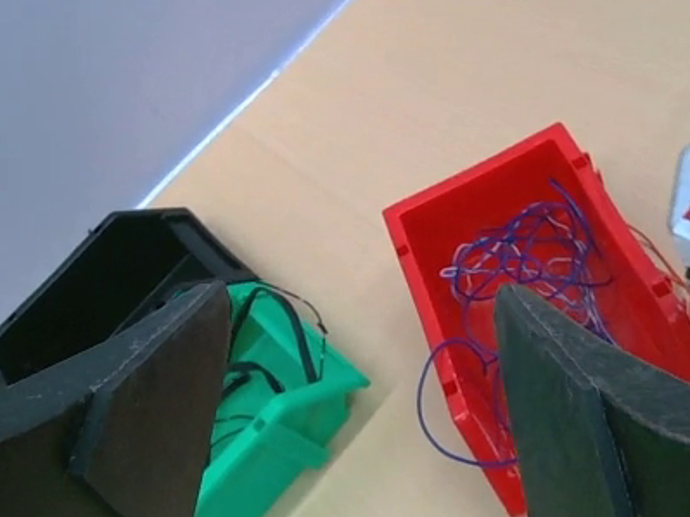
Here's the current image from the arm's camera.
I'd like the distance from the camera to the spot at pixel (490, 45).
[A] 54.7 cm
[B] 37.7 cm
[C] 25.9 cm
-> A
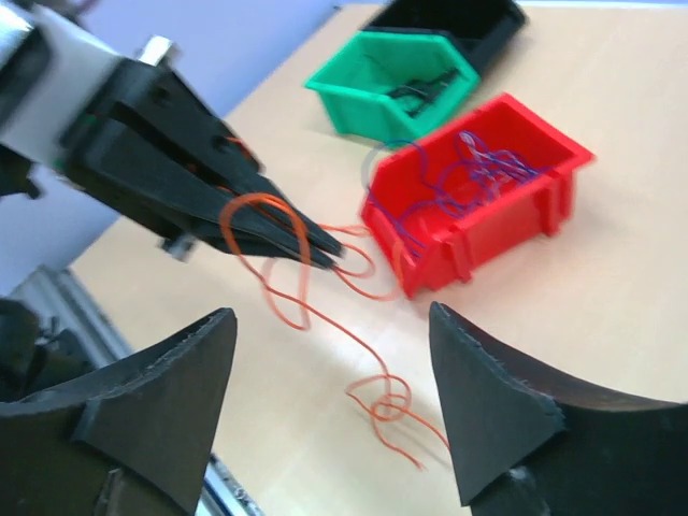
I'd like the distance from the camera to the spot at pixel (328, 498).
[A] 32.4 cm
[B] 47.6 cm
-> A
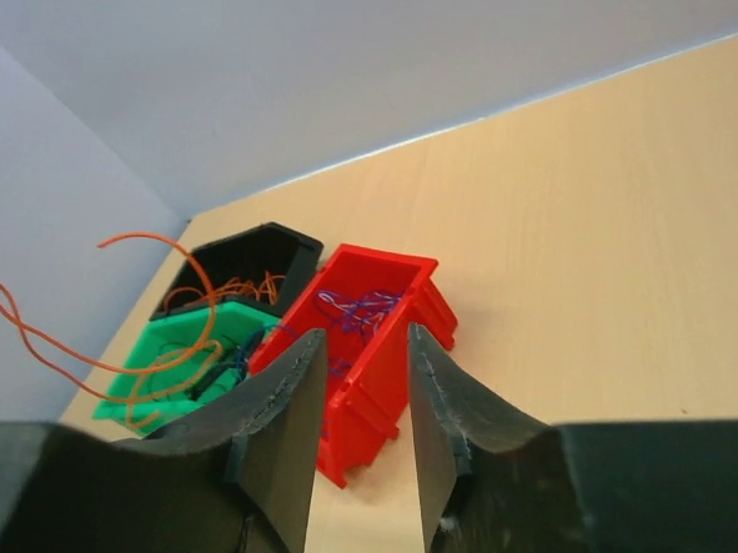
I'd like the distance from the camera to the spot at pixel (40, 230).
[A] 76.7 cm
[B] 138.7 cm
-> A
